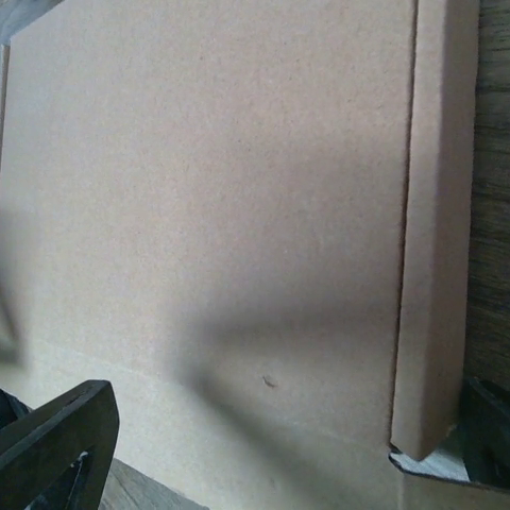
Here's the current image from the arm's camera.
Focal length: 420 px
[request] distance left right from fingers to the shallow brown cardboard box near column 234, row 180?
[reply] Left: 0.013 m.
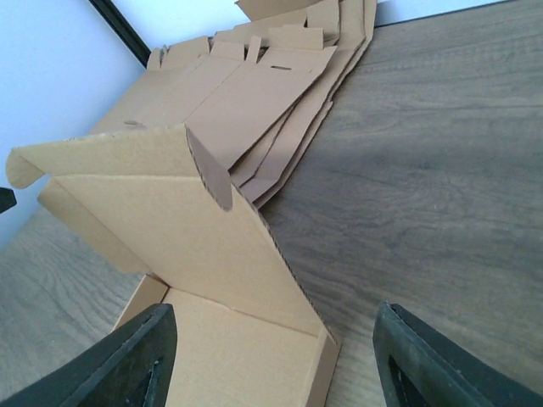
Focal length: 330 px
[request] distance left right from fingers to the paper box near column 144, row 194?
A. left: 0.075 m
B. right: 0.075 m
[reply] A
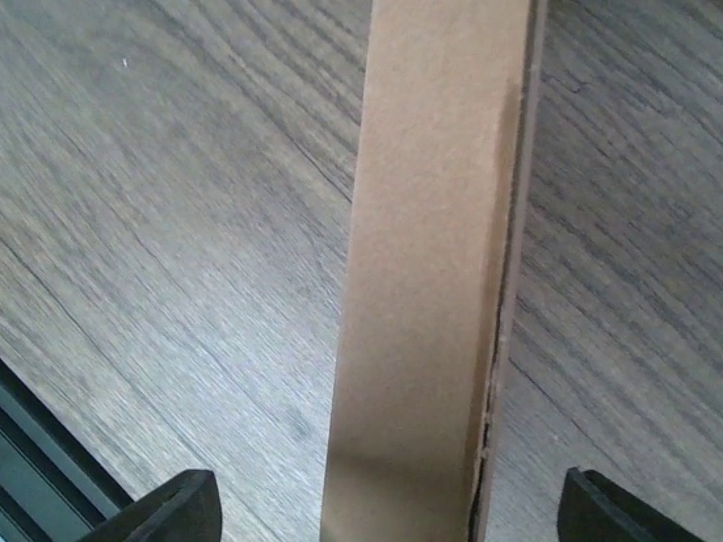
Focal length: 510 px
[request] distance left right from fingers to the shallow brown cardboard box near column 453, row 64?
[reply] Right: 0.011 m.
